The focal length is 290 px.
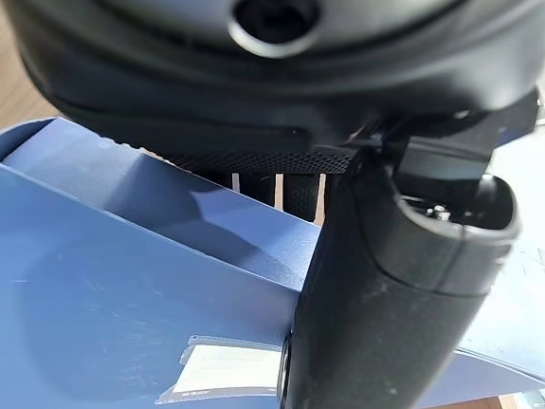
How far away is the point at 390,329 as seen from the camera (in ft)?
0.223

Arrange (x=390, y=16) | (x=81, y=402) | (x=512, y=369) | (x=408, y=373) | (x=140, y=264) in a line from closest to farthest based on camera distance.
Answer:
(x=390, y=16)
(x=408, y=373)
(x=140, y=264)
(x=512, y=369)
(x=81, y=402)

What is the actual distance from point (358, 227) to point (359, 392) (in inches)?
1.93

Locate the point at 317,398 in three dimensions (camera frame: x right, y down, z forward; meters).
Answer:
(0.013, 0.058, 0.083)

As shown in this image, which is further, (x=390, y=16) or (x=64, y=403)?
(x=64, y=403)

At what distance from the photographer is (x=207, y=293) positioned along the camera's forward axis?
100mm

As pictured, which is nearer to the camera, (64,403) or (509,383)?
(509,383)

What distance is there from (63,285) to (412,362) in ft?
0.400

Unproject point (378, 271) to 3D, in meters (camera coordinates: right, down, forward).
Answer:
(0.024, 0.015, 0.063)

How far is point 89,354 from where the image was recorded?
0.130 meters

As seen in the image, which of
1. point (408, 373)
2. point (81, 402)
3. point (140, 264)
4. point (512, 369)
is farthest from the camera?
point (81, 402)

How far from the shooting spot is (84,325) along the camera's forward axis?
0.120 metres

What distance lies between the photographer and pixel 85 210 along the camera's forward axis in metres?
0.092

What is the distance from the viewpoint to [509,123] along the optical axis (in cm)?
5.9

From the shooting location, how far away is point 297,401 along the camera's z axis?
0.291 ft

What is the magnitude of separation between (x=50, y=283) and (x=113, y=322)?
27mm

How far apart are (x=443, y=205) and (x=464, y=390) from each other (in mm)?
122

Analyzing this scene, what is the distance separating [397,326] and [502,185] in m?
0.040

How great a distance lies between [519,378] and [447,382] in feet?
0.114

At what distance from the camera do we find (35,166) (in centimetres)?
9.2

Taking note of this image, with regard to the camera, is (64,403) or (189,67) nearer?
(189,67)

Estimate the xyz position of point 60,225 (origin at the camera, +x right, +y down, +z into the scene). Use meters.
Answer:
(-0.069, 0.007, 0.096)

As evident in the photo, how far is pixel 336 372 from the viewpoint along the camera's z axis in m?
0.079
